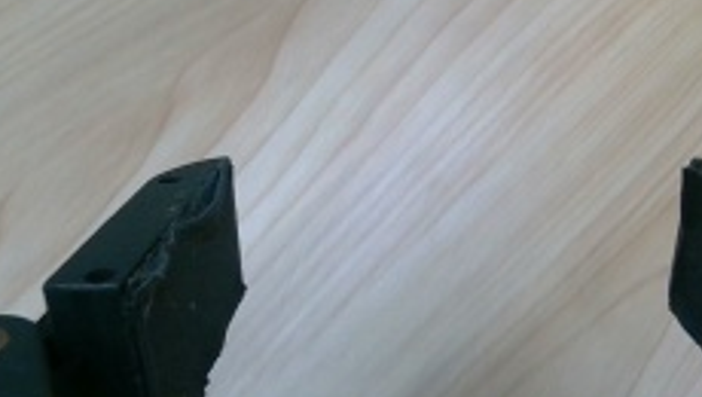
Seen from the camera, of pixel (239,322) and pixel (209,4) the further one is pixel (209,4).
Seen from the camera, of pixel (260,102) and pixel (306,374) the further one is pixel (260,102).
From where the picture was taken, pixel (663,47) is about 7 inches away.
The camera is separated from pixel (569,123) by 7 inches.
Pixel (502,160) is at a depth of 6 inches.
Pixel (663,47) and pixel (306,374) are 5 inches apart.
